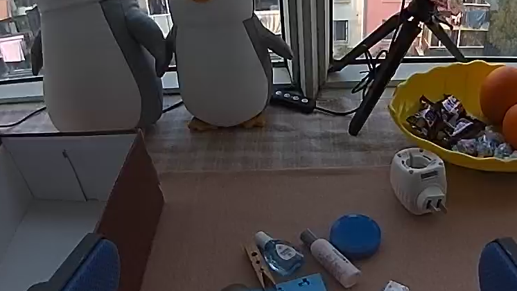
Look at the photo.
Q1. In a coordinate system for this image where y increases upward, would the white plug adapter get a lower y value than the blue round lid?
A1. no

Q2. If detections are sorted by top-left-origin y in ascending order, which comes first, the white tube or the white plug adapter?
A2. the white plug adapter

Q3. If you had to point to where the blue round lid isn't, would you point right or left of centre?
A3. left

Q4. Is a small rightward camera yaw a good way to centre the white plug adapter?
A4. yes

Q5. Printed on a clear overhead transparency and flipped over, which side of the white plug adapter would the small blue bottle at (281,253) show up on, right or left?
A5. right

